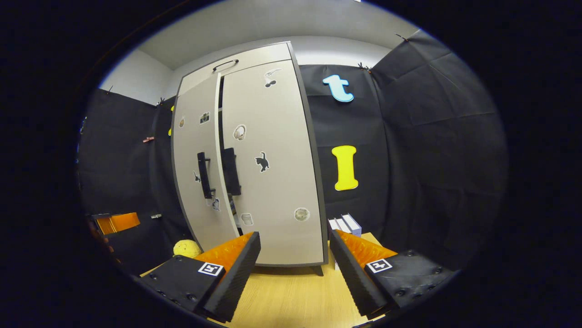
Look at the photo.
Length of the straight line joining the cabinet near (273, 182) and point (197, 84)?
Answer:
55.3 cm
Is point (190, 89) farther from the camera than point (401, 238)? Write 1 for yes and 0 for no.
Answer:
0
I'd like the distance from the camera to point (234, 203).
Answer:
39.0 cm
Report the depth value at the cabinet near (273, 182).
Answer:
38.1 cm
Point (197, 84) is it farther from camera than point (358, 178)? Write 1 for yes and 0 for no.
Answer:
0
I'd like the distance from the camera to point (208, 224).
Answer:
38.5 cm
